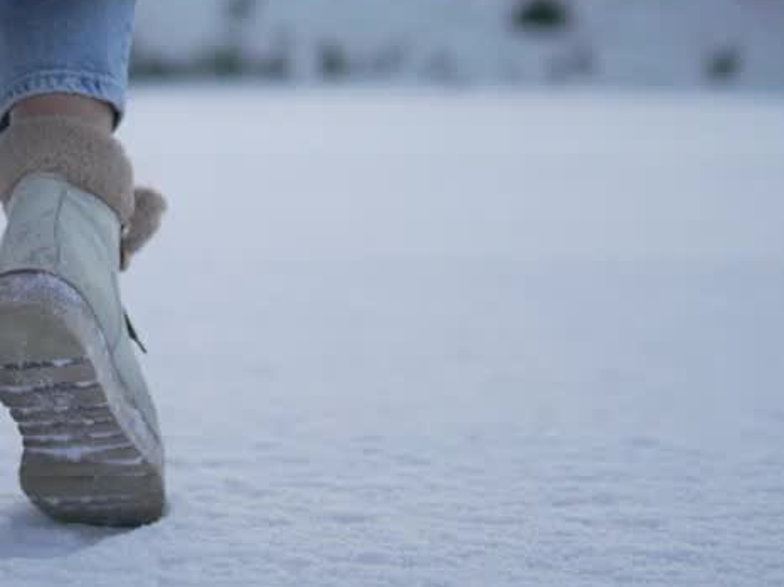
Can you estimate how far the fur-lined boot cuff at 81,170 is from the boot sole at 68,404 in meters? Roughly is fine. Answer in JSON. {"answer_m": 0.2}
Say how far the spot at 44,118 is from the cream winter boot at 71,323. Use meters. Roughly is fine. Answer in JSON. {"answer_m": 0.2}
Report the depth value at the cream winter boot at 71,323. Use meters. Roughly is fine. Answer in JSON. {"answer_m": 1.3}
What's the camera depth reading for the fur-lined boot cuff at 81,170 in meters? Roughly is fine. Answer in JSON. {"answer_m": 1.4}
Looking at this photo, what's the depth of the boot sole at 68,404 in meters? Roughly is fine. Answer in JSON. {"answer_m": 1.3}
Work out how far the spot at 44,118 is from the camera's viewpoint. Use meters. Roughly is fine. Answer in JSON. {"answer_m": 1.4}
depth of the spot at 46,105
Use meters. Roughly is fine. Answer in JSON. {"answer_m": 1.4}
